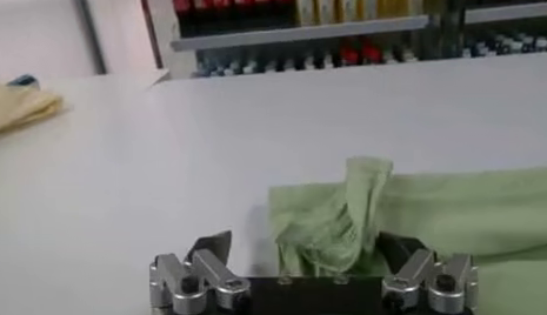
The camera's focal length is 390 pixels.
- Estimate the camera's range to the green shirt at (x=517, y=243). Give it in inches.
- 9.0in
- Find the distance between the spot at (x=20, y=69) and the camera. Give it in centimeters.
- 173.1cm
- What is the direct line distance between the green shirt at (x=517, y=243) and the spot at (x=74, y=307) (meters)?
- 0.267m
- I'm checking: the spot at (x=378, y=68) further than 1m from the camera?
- no
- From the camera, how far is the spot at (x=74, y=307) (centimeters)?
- 23.4cm
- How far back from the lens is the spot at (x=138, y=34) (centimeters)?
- 199.0cm
